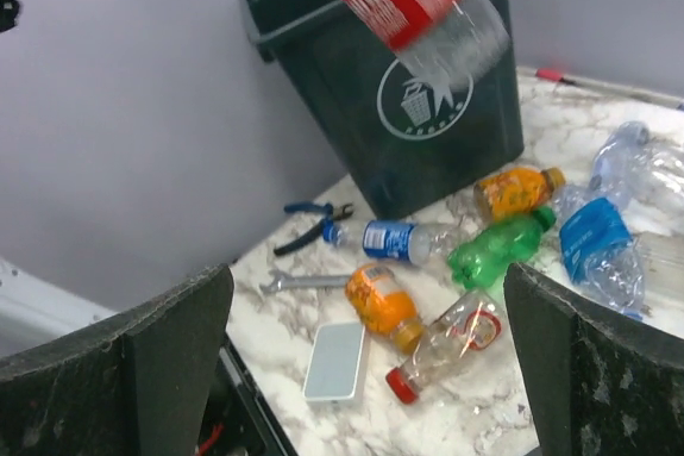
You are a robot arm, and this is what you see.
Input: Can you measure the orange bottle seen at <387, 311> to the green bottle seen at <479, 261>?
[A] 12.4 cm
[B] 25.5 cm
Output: [A]
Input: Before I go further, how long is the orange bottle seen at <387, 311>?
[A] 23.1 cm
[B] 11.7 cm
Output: [B]
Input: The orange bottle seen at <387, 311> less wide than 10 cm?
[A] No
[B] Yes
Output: [B]
